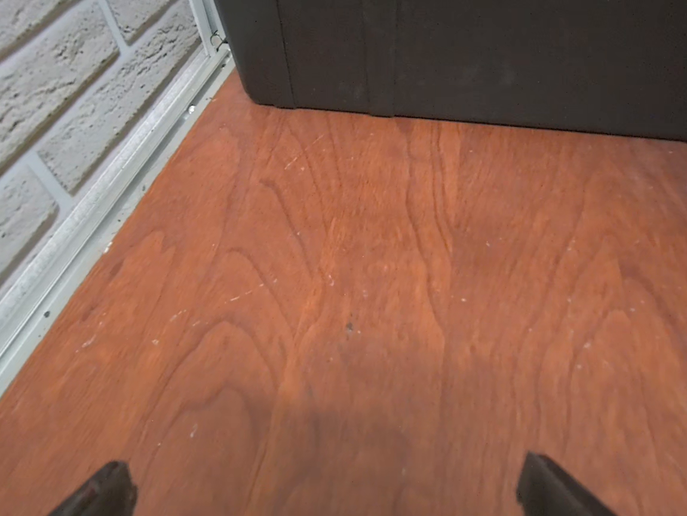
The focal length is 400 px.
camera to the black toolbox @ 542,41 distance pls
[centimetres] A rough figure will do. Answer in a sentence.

It's roughly 20 centimeters from the lens.

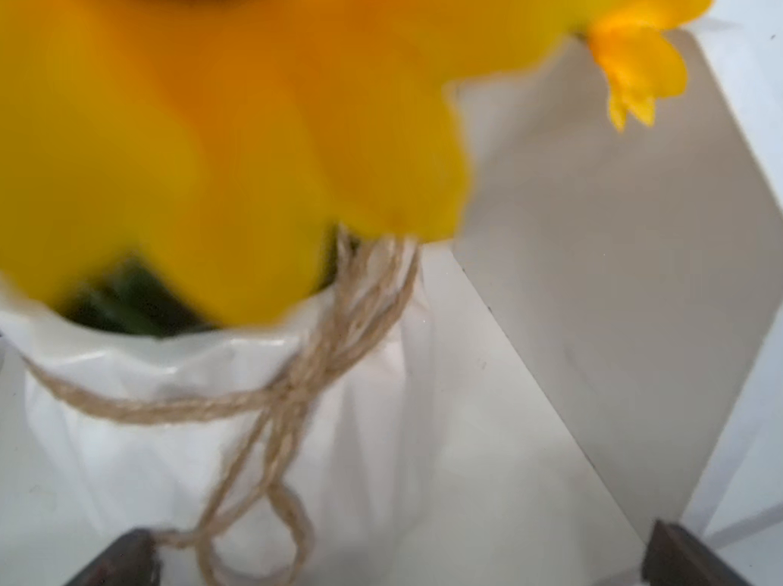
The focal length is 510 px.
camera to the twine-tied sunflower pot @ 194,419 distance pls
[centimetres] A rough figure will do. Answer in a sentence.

It's roughly 9 centimeters from the lens.

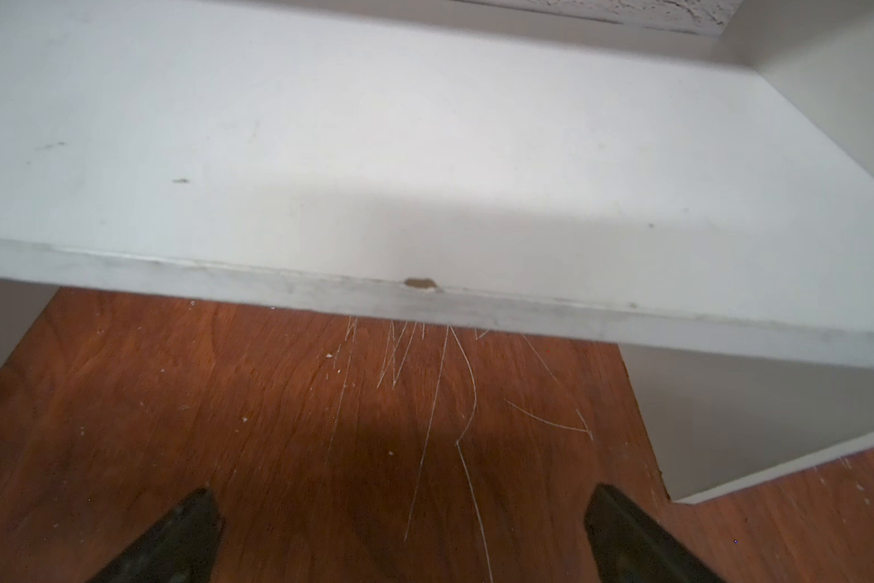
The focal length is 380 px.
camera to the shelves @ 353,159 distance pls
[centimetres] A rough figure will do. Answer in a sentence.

It's roughly 9 centimeters from the lens.

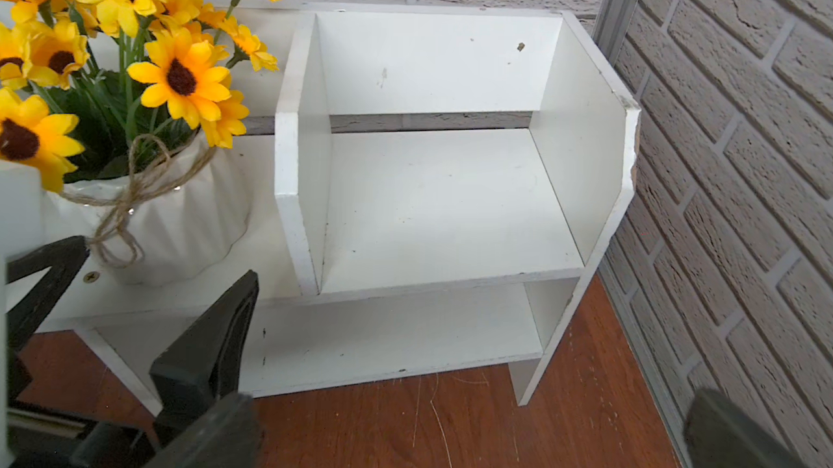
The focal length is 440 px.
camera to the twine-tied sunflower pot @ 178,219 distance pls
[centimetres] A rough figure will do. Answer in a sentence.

It's roughly 24 centimeters from the lens.

